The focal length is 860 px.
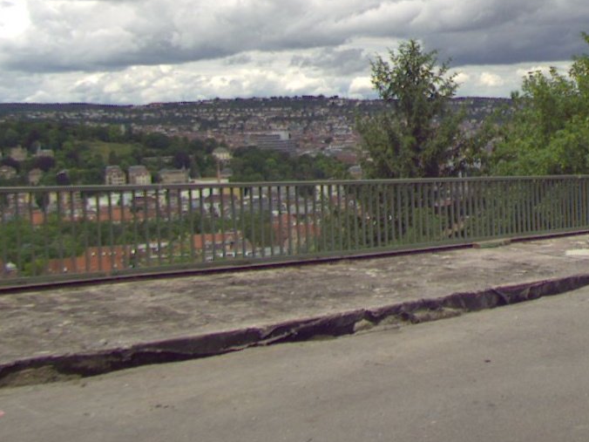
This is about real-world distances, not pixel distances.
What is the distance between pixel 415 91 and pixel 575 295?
20.8m

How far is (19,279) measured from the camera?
31.7 feet

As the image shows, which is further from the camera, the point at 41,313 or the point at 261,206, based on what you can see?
the point at 261,206

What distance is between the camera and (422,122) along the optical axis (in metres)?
33.7

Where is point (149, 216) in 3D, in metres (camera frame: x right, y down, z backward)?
(-1.61, -0.06, -10.40)

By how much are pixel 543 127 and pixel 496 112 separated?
618cm

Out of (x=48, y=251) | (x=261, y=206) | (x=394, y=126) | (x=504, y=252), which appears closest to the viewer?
(x=48, y=251)

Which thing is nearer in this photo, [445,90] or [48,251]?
[48,251]

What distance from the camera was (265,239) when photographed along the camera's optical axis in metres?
11.3

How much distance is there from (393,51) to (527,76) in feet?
21.8

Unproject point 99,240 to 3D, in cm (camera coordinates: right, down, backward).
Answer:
(-206, 19, -995)

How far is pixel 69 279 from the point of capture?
9.85m

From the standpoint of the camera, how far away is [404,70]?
3062 cm

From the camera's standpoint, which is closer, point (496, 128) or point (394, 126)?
point (394, 126)

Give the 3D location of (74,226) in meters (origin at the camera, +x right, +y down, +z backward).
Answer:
(-2.32, 0.04, -9.94)

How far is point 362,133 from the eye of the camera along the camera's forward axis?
2914 centimetres

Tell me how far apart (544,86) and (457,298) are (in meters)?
16.9

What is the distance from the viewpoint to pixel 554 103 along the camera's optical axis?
989 inches

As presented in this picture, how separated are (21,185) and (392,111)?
23.5 m

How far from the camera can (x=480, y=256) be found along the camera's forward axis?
1219 centimetres

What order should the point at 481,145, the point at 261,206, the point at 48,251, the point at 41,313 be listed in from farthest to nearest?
1. the point at 481,145
2. the point at 261,206
3. the point at 48,251
4. the point at 41,313

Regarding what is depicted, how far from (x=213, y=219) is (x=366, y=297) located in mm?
2514

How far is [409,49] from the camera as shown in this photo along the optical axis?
103 ft
